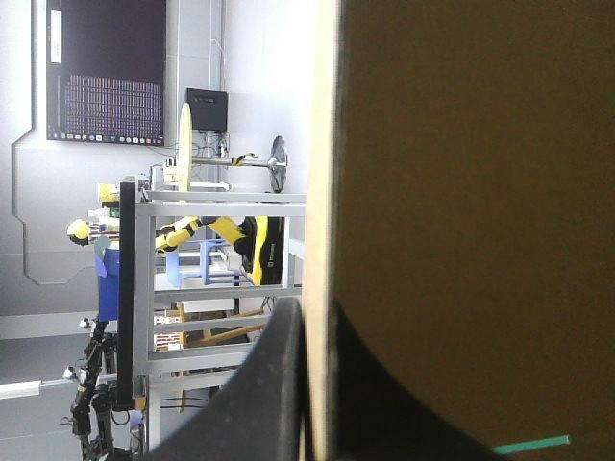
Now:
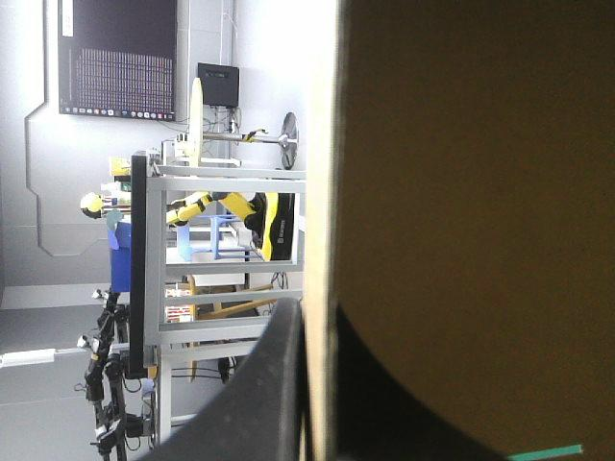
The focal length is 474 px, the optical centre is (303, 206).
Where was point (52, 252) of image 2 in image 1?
[38, 280]
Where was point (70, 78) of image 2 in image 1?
[58, 105]
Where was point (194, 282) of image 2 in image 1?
[183, 309]
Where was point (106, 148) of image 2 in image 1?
[94, 174]
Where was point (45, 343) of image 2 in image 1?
[31, 375]
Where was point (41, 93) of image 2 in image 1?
[29, 119]
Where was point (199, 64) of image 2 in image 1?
[188, 90]
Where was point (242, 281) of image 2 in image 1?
[232, 307]
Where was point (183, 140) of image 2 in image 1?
[172, 165]
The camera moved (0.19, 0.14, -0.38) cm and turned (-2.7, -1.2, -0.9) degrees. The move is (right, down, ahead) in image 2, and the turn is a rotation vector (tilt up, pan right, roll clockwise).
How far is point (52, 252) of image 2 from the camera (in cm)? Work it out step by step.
Match in image 1: (38, 280)
Lens distortion: small
Corrected for the turn = (38, 280) rotated by (2.7, 1.2, 0.9) degrees = (51, 253)
Disparity in x = 51 − 52 = -1 px, too small to triangulate
Estimated depth ≈ 483.0 cm
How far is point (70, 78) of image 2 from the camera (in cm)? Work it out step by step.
Match in image 1: (58, 105)
Lens distortion: small
Corrected for the turn = (58, 105) rotated by (2.7, 1.2, 0.9) degrees = (70, 79)
Disparity in y = 79 − 78 = 1 px, too small to triangulate
Estimated depth ≈ 454.5 cm
